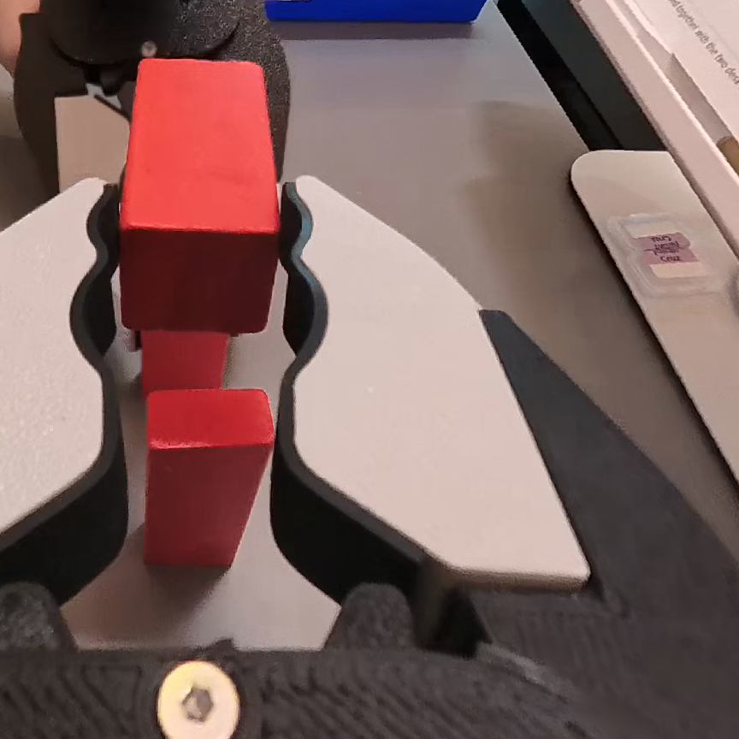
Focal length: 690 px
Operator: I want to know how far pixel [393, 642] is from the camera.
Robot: ~0.065 metres
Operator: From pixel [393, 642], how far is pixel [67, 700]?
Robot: ~0.026 metres
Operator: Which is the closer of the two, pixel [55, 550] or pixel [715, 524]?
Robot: Pixel [55, 550]
